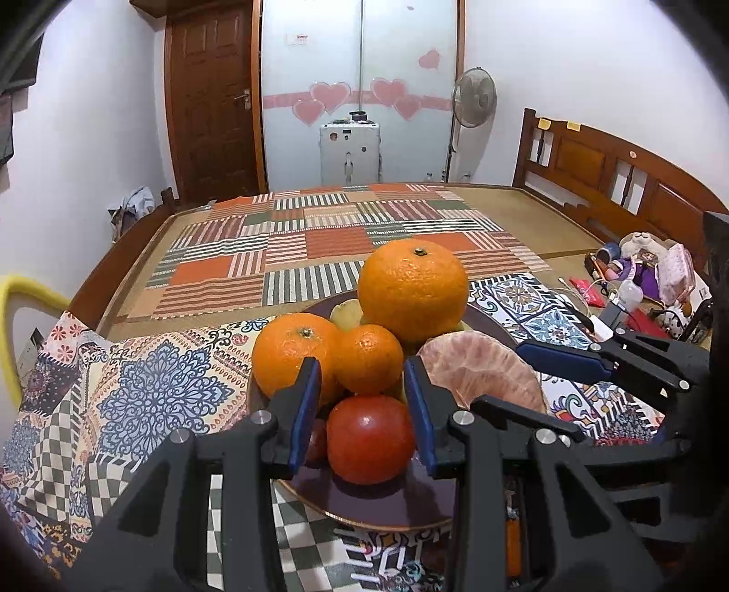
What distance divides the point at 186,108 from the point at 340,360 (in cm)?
278.4

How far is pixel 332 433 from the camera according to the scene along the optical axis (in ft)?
0.392

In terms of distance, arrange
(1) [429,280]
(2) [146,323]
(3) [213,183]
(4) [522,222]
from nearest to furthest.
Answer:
(1) [429,280], (2) [146,323], (4) [522,222], (3) [213,183]

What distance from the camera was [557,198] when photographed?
1.192 metres

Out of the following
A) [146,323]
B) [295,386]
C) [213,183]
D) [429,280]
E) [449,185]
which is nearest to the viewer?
[295,386]

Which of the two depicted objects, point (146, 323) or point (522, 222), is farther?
point (522, 222)

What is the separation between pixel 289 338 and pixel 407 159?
85.29 inches

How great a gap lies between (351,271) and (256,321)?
0.416 m

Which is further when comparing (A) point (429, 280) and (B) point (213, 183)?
(B) point (213, 183)

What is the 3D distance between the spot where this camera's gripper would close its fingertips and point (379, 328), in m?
0.022

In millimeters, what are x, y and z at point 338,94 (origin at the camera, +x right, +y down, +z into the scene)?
(-189, -1399, 1593)

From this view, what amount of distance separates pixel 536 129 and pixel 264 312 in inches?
65.40

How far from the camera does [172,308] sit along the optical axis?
0.537m

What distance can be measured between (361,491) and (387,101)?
217.8cm

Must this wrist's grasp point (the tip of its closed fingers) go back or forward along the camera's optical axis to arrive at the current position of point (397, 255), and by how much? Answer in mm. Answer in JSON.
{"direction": "forward", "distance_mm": 22}

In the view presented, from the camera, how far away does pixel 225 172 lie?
85.81 inches

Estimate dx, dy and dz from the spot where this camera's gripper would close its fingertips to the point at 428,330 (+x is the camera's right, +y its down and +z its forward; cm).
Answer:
(3.4, -1.5, 1.7)

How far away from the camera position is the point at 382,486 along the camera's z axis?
126mm

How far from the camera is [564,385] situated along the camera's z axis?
186 millimetres

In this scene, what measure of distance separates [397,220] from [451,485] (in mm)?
862

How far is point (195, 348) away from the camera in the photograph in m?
0.221

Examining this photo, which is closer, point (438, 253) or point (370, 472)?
point (370, 472)

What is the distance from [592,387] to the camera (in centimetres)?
17.8

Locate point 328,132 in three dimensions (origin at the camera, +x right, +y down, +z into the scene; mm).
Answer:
(-219, -951, 1450)

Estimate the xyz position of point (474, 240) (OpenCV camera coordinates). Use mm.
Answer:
(342, -167, 817)

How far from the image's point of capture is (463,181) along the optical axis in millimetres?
2045

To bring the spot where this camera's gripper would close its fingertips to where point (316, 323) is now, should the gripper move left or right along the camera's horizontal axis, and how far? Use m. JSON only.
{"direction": "left", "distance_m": 0.029}
